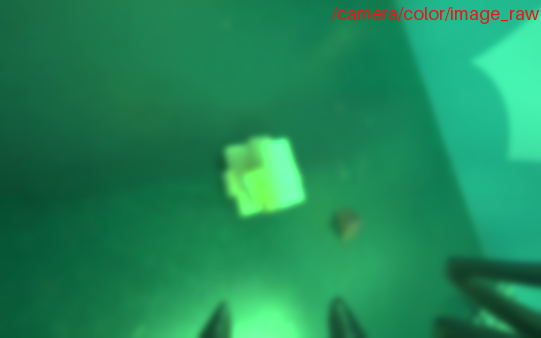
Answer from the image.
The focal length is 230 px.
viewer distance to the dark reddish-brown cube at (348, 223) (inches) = 12.3
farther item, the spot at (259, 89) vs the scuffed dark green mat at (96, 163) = spot at (259, 89)
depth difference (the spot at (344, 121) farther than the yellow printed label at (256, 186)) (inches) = 6.2
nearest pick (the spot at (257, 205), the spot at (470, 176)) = spot at (257, 205)
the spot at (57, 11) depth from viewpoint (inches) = 9.1
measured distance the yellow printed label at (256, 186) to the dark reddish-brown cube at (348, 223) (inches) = 6.4
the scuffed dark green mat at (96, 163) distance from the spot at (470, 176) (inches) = 27.2
